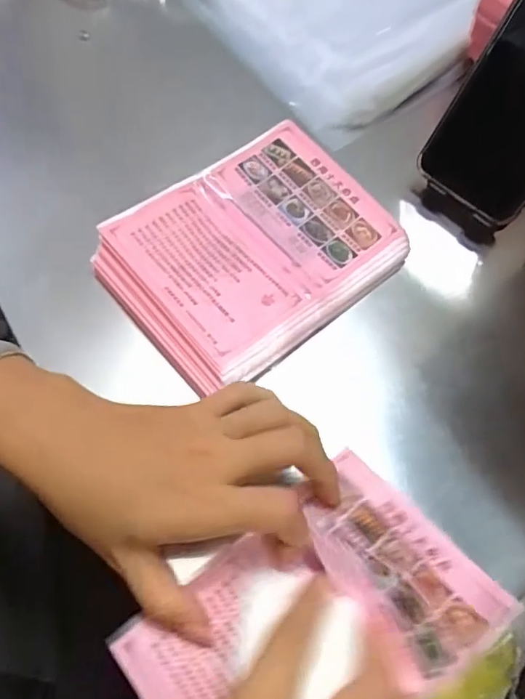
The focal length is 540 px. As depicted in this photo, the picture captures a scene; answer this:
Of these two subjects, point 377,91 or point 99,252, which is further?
point 377,91

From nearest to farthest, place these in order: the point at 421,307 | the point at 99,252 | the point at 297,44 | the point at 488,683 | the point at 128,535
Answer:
the point at 128,535
the point at 488,683
the point at 99,252
the point at 421,307
the point at 297,44

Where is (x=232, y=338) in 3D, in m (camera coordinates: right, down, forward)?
(-0.017, -0.007, 0.311)

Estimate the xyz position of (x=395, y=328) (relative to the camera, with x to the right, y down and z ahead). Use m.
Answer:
(0.093, -0.015, 0.375)

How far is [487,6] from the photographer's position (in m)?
0.402

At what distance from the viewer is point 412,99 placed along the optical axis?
41.8 centimetres

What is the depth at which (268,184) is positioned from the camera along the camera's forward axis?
1.201 feet

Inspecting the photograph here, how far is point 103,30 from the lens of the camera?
508 mm

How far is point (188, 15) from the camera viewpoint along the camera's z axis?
49.3cm

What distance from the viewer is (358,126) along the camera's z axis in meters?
0.411

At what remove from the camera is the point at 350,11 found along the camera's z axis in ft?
1.558

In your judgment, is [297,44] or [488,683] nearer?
[488,683]

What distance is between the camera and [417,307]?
376mm

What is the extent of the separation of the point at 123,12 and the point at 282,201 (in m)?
0.283

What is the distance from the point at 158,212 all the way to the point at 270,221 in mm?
73

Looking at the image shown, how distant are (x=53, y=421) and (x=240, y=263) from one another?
149mm

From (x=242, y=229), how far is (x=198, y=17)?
25.9 centimetres

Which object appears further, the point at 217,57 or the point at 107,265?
the point at 217,57

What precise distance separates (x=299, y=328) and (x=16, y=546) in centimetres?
26.0

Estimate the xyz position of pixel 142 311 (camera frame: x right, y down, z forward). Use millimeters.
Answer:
(-72, -23, 324)

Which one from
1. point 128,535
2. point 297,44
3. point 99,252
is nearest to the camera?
point 128,535

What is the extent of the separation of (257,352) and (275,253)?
0.073 metres

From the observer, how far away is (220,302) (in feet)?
1.069
